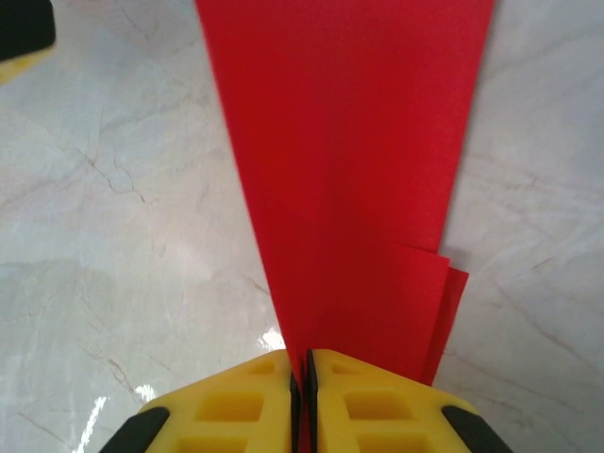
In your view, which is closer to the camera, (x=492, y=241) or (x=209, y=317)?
(x=492, y=241)

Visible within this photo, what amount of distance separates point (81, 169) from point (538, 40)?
0.198 meters

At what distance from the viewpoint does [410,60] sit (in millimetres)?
98

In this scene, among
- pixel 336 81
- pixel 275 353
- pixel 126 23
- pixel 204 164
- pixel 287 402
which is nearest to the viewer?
pixel 287 402

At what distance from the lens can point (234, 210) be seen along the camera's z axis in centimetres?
12.7

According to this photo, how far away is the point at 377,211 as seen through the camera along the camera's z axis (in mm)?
96

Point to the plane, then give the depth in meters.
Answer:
[348,189], 0.101 meters

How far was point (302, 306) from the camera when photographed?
103mm

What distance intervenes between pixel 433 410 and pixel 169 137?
139 millimetres

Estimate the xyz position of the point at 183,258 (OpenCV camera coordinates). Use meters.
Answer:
(-0.042, 0.011, 0.136)

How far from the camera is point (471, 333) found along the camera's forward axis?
0.082 meters

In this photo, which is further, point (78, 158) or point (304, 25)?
point (78, 158)

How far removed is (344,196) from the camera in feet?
0.333

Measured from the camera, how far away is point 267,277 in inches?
4.43

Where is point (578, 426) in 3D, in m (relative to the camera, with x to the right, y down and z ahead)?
(0.053, 0.037, 0.069)

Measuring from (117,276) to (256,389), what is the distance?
0.365 ft

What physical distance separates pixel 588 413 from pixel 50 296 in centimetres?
21.2

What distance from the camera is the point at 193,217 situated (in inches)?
5.40
